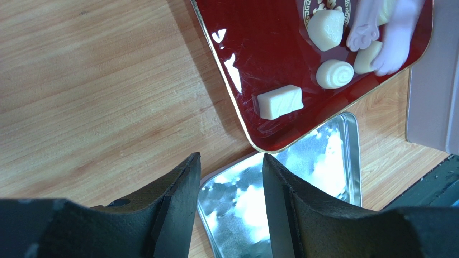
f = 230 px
How far ahead, along the approach direction, is the red tray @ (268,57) from the gripper fingers, in cm? Format: JSON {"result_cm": 8.7}
In this wrist-cam shot, is the red tray right of the fingers? Format: JSON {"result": true}
